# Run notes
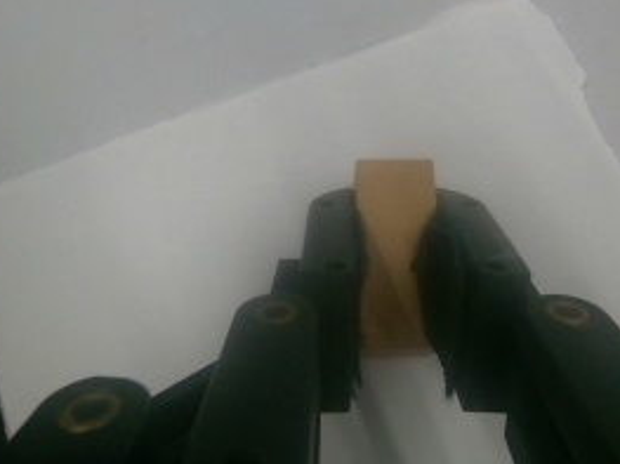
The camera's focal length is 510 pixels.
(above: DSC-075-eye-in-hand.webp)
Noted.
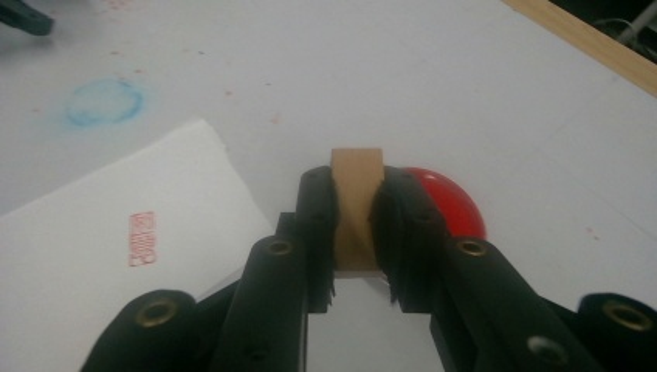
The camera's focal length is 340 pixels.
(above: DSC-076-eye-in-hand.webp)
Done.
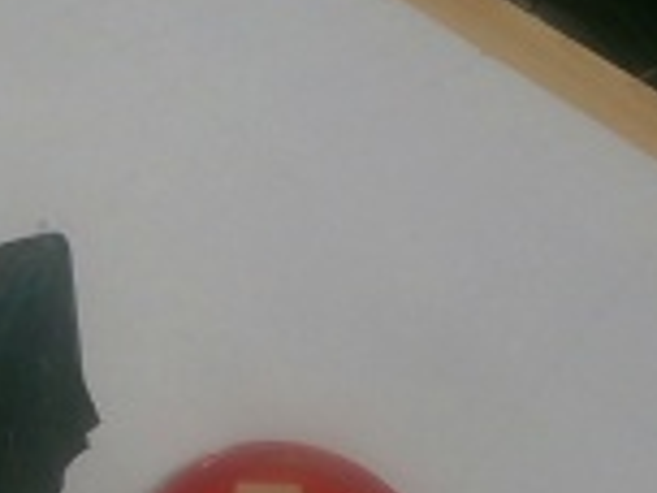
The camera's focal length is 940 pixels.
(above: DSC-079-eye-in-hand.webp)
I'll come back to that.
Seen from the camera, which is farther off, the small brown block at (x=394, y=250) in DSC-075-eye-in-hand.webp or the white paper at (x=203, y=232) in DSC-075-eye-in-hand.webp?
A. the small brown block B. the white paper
B. the white paper
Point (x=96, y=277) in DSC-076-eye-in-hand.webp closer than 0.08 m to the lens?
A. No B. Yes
A. No
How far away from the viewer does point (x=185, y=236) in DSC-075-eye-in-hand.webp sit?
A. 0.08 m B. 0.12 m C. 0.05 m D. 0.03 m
B. 0.12 m
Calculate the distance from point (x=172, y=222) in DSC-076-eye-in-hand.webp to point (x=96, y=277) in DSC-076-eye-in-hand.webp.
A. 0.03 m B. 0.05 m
B. 0.05 m
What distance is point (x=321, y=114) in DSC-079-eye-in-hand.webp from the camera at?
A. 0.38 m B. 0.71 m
A. 0.38 m
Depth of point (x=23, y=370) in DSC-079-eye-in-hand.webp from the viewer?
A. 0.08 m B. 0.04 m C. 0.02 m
A. 0.08 m
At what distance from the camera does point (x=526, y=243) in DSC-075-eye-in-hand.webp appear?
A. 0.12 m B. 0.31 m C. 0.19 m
A. 0.12 m
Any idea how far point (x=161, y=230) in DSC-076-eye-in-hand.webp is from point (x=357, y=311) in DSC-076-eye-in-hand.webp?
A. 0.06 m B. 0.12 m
B. 0.12 m
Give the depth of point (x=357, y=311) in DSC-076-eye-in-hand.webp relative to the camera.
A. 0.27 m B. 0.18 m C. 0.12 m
B. 0.18 m
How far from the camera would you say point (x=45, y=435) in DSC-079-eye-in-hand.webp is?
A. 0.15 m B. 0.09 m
B. 0.09 m
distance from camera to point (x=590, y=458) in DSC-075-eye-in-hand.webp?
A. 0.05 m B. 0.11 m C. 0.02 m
A. 0.05 m
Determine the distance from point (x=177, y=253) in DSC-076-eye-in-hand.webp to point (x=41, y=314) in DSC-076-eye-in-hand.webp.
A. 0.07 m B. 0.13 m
A. 0.07 m
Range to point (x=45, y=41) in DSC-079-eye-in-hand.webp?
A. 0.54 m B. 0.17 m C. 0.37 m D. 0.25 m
C. 0.37 m
